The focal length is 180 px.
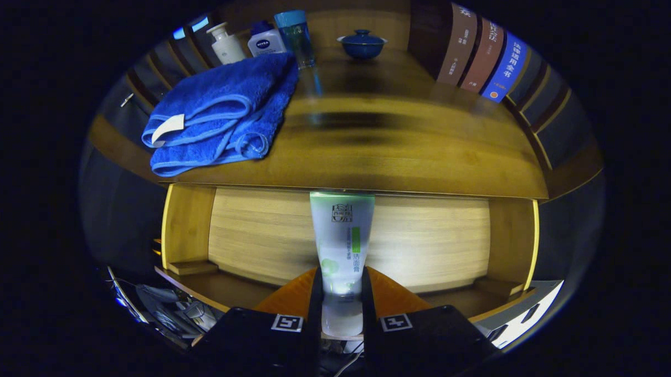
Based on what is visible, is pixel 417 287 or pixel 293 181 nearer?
pixel 293 181

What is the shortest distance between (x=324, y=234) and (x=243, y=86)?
164mm

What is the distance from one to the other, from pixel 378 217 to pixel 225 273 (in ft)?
0.826

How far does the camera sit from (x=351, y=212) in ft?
0.338

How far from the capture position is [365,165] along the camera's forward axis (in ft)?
0.506

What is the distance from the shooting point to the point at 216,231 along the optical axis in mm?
236

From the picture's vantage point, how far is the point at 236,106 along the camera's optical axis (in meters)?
0.127

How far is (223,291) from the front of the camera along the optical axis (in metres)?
0.156

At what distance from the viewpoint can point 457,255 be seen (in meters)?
0.192

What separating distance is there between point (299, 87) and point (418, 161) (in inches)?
7.10

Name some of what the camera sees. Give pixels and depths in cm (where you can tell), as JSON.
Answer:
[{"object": "tall blue translucent bottle", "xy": [296, 37]}, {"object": "white pump bottle", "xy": [227, 44]}, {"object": "open drawer", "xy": [262, 234], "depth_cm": 22.7}, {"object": "blue cap", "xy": [262, 26]}, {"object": "folded blue towel", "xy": [221, 115], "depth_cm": 12.9}, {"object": "countertop", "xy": [401, 156], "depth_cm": 15.3}]

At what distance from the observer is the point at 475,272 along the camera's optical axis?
0.179m

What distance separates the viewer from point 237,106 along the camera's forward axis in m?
0.127

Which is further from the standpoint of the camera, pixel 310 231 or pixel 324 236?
pixel 310 231

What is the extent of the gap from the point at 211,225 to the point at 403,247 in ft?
0.943

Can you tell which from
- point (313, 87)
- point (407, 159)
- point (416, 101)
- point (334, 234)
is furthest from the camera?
point (313, 87)

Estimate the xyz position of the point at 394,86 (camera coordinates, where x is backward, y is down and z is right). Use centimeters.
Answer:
(-18.6, -15.0, 7.2)

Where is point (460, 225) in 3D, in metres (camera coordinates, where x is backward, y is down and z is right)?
(-0.204, 0.056, 0.172)
